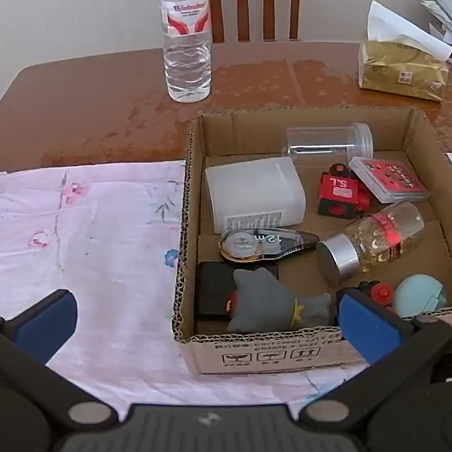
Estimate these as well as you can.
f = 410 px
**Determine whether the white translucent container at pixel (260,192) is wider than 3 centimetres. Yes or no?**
Yes.

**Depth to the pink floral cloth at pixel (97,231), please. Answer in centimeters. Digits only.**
40.1

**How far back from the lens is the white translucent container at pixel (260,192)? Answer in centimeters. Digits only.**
35.2

